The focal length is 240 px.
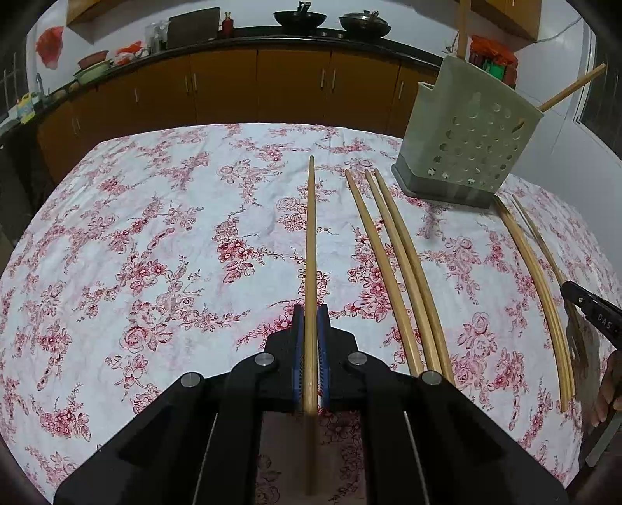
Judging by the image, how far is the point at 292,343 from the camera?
0.286ft

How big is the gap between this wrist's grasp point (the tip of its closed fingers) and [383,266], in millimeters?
62

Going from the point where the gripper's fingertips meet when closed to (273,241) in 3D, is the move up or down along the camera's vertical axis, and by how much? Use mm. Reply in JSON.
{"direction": "up", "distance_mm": 42}

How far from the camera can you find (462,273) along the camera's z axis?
16.3 centimetres

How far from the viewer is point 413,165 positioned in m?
0.204

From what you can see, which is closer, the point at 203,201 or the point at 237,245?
the point at 237,245

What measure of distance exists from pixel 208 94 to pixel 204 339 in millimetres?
1426

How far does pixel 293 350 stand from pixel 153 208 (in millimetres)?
178

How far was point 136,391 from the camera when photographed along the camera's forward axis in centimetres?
8.9

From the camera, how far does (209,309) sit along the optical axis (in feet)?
0.422

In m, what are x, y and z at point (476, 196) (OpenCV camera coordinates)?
(0.189, -0.064, 0.221)

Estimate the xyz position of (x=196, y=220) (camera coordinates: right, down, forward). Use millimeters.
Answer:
(-89, -25, 171)

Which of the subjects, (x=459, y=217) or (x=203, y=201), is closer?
(x=203, y=201)

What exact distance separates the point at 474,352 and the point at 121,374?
22.0 cm

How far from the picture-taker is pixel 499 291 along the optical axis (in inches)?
6.10

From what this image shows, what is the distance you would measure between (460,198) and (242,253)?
23.0 cm

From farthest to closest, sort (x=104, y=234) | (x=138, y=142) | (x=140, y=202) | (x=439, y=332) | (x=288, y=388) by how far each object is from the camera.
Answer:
(x=138, y=142), (x=140, y=202), (x=104, y=234), (x=439, y=332), (x=288, y=388)

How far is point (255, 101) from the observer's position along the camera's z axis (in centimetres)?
112.7

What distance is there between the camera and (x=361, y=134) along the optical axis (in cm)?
30.4

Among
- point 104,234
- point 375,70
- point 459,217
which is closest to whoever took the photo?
point 104,234

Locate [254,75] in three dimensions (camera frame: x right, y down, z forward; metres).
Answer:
(-0.296, -0.944, 1.005)

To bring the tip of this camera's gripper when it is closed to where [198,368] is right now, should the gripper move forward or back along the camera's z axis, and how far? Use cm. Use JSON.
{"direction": "back", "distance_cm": 2.5}

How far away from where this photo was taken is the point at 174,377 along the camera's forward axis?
0.100 metres

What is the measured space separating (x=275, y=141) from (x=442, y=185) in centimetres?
19.4

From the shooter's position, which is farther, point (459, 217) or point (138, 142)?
point (138, 142)

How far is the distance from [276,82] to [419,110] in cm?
120.0

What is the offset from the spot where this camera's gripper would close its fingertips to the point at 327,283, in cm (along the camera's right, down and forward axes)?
(1.1, -1.5, 1.8)
